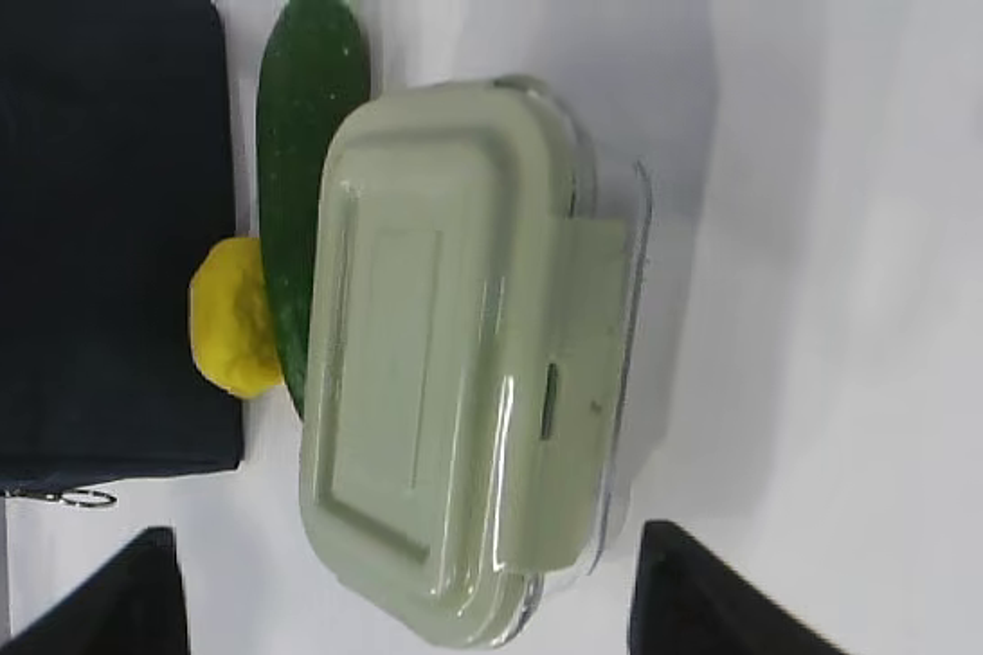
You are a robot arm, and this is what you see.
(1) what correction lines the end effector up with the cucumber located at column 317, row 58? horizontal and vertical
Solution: Left 2.6 centimeters / up 5.2 centimeters.
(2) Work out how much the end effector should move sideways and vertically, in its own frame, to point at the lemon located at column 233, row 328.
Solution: Left 6.6 centimeters / down 5.3 centimeters.
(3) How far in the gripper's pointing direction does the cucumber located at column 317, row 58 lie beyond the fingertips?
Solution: 25.3 centimeters.
